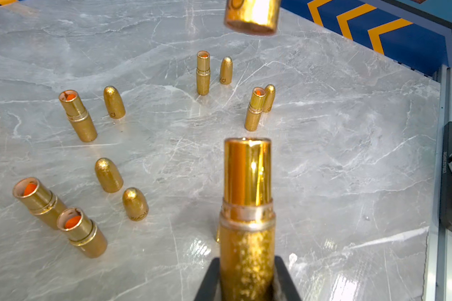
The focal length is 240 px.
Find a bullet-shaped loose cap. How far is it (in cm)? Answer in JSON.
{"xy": [115, 102], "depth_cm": 28.4}
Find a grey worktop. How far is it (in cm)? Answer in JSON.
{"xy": [337, 154], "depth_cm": 32.3}
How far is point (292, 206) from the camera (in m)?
0.267
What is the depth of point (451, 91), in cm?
46.8
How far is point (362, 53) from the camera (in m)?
0.507
